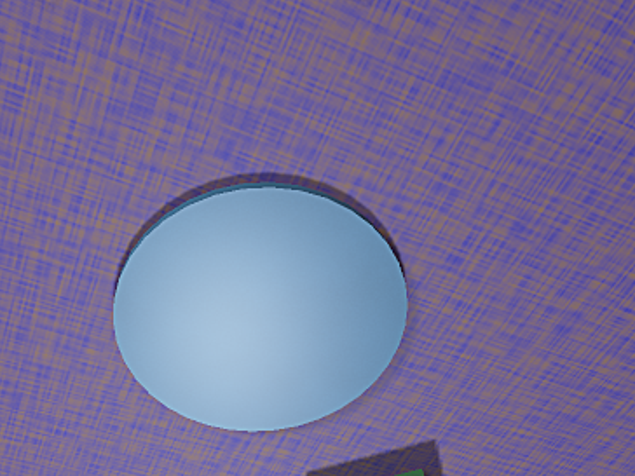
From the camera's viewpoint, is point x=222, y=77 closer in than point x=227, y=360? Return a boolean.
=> true
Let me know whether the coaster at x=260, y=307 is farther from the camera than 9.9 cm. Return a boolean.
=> true
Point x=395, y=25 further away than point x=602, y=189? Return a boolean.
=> false
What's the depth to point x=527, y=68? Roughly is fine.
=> 19 cm
